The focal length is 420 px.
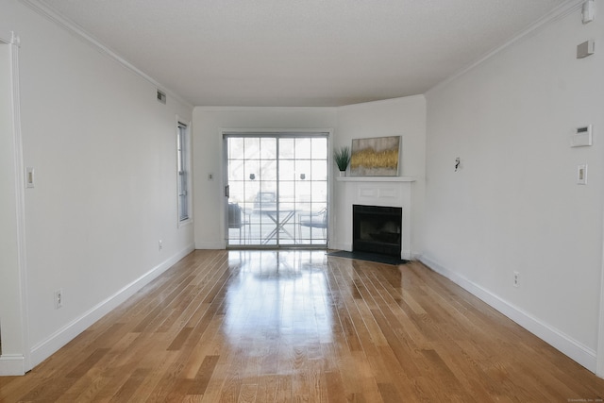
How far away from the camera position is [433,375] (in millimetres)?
2682

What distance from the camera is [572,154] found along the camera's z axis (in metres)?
2.97

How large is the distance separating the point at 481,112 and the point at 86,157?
151 inches

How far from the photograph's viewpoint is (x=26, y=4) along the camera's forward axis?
280 centimetres

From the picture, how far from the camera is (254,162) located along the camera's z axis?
739 centimetres

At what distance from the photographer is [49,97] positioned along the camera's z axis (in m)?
3.06

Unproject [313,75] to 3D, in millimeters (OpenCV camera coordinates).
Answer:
(141, -1497, 5043)

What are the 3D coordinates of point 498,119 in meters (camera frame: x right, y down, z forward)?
(1.87, -0.78, 4.02)

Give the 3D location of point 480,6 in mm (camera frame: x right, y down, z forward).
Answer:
(1280, -1398, 3025)

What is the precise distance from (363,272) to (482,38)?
10.3ft

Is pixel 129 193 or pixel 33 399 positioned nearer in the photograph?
pixel 33 399

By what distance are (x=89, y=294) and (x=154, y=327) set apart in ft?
2.09

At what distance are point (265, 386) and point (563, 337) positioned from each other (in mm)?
2136

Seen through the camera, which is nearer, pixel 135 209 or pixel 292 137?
pixel 135 209

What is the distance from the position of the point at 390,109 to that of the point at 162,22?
413 centimetres

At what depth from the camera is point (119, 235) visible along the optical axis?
14.1 ft

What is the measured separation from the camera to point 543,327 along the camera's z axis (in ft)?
10.7

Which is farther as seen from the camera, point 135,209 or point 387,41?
point 135,209

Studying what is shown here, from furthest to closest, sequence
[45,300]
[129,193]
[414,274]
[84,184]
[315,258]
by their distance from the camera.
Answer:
[315,258] → [414,274] → [129,193] → [84,184] → [45,300]

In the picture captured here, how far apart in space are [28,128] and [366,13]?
250 cm

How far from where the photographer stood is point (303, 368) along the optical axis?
2789mm

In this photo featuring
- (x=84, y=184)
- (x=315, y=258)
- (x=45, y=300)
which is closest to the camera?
(x=45, y=300)

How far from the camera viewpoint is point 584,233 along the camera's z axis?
112 inches
